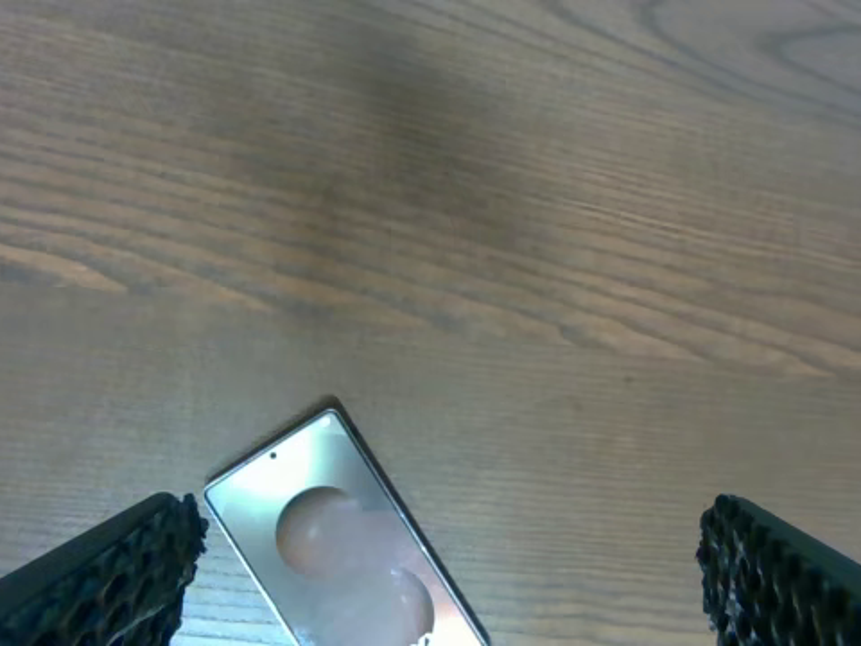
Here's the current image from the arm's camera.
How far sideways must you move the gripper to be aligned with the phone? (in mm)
left by 73

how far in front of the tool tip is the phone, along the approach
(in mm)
153

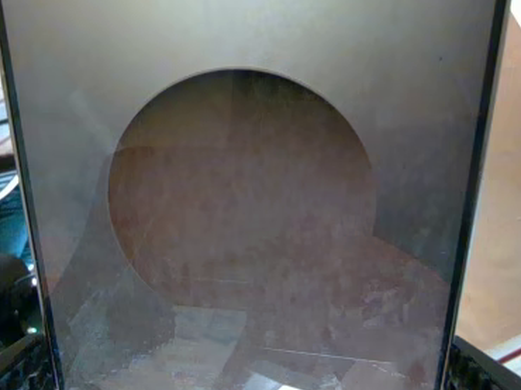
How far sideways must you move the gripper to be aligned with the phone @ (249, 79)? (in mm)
right by 1

